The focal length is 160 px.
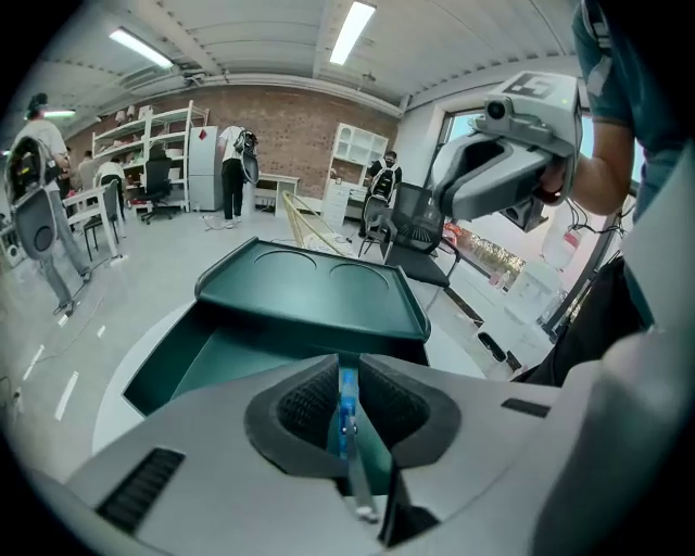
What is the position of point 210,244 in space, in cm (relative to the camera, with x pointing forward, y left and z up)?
(179.8, 188.1, 41.6)

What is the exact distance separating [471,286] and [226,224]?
3948mm

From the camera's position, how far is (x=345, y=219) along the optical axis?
4252 mm

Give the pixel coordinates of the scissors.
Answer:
(349,411)

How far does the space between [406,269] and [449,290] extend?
58.15 inches

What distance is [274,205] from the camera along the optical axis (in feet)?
12.27

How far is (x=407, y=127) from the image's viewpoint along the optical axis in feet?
9.72

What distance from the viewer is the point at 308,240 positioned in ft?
3.62

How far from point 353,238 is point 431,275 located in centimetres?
216.1

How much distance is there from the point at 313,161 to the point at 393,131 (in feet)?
7.27

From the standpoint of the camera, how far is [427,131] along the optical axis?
8.050 ft

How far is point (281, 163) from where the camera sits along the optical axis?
3289 millimetres

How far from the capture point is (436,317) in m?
1.72

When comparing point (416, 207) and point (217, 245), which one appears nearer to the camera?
point (416, 207)

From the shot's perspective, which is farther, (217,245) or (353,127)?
(353,127)

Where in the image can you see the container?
(206,365)

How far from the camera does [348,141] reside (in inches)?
124.55

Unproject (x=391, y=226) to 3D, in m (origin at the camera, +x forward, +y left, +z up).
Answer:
(1.255, -0.332, 0.394)

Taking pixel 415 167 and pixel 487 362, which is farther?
pixel 415 167
